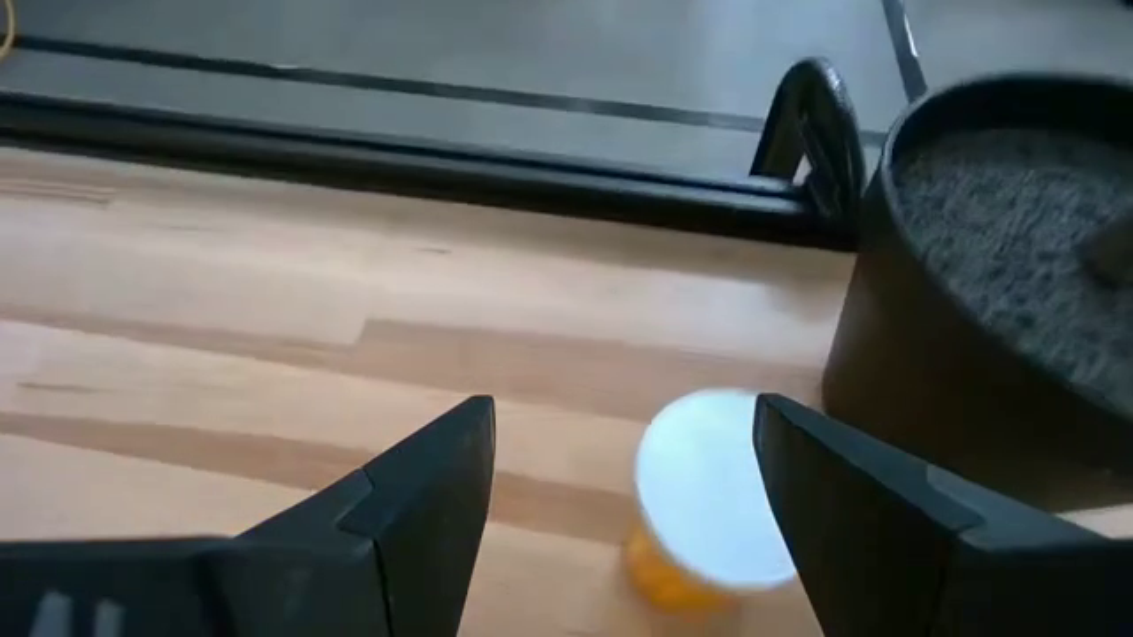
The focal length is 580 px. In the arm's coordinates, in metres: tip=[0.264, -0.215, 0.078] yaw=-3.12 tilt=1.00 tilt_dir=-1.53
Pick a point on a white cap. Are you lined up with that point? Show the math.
White cap: at (701, 496)
Where the gripper would land if lowered vertically: (629, 467)
Gap right in the picture ≈ 0.016 m
Gap up in the picture ≈ -0.006 m
Picture right, in the arm's axes = (cos(yaw), sin(yaw)) = (cos(-3.12), sin(-3.12)) = (-1.000, -0.022)
Picture up, in the arm's axes = (-sin(yaw), cos(yaw)) = (0.022, -1.000)
Move = gap right × picture right + gap up × picture up = 0.016 × (-1.000, -0.022) + (-0.006) × (0.022, -1.000) = (-0.016, 0.006) m
Target = tip + move = (0.264, -0.215) + (-0.016, 0.006) = (0.248, -0.209) m
Length of the move = √((-0.016)² + 0.006²) = 0.017 m
Lined up (within 0.02 m)? 0.017 < 0.02, so yes
